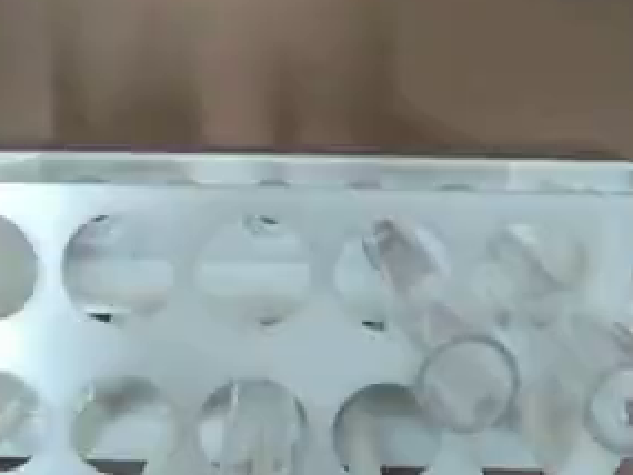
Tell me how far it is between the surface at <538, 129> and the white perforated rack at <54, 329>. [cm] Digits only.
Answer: 16.2
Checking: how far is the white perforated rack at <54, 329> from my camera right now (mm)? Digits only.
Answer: 177
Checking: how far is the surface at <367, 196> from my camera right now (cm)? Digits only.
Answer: 17.5
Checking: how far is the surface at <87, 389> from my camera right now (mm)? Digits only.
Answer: 182
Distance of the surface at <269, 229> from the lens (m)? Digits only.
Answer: 0.188
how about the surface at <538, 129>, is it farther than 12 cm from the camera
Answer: Yes.
